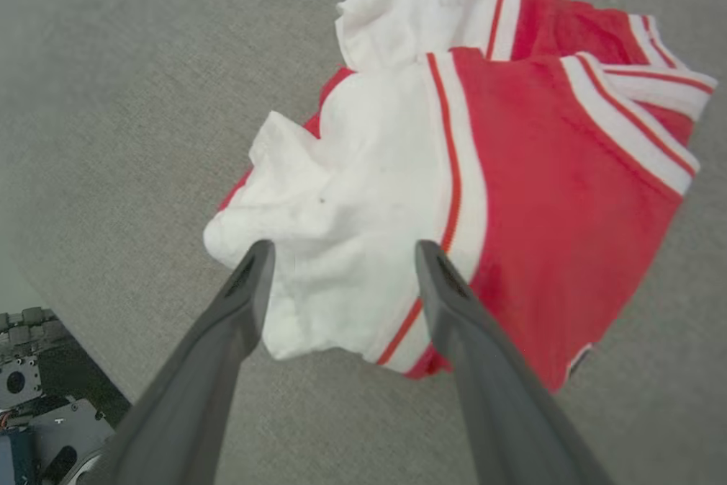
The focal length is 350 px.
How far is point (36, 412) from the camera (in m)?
0.386
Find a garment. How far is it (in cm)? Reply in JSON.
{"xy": [527, 190], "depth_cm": 13.5}
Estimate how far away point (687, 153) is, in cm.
14.7
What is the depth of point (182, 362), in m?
0.068
